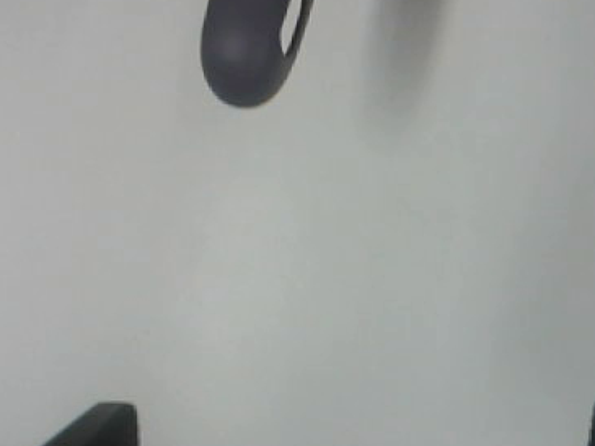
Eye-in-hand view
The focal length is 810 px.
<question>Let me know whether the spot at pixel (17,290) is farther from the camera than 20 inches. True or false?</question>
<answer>False.</answer>
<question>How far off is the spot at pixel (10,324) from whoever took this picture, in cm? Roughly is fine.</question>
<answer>41 centimeters.</answer>
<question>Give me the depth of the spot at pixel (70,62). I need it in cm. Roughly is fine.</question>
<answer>40 centimeters.</answer>
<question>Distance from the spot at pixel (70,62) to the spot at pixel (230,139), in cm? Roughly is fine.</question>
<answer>9 centimeters.</answer>
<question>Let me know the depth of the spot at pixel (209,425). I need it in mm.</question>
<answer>389 millimeters.</answer>
